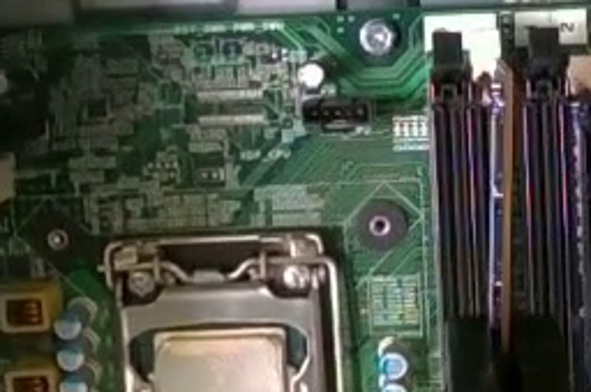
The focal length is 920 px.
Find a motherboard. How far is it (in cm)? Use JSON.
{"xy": [10, 266], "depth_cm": 21.2}
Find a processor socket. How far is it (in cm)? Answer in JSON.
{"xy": [232, 319], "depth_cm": 20.9}
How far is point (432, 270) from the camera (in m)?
0.213
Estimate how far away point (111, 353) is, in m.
0.210
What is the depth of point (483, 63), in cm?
19.5
